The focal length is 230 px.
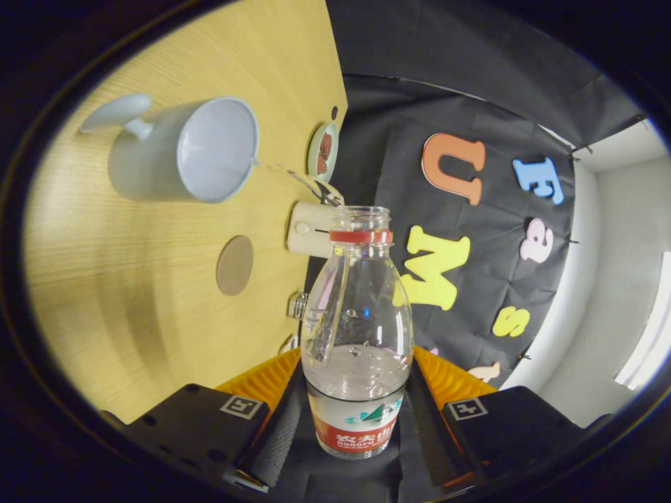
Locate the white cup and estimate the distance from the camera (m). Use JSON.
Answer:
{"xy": [183, 150], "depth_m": 0.091}

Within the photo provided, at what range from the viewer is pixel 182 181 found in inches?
3.94

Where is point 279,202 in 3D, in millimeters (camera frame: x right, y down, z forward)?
(-114, -113, 443)

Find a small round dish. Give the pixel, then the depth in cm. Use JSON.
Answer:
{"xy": [323, 151], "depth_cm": 55.3}

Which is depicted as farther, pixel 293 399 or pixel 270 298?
pixel 270 298

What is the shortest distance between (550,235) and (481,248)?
525 millimetres

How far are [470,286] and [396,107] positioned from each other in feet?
3.145

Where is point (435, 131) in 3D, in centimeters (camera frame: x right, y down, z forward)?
(40.3, -59.0, 77.7)

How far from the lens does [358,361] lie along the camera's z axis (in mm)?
92

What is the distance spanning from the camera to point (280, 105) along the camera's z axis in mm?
327

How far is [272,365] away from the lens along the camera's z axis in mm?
110

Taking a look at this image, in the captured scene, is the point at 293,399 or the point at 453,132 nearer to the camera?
the point at 293,399

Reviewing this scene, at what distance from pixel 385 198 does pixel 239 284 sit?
655 mm

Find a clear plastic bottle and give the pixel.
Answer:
(357, 328)

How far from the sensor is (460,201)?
821mm

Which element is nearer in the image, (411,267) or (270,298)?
(270,298)

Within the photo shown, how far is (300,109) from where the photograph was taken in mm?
401

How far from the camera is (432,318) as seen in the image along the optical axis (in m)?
0.899

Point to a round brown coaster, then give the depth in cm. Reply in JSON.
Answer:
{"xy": [234, 265], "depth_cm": 32.9}

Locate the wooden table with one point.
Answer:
[135, 301]

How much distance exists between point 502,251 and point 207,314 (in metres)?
1.104

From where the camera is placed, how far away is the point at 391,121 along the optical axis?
778 millimetres
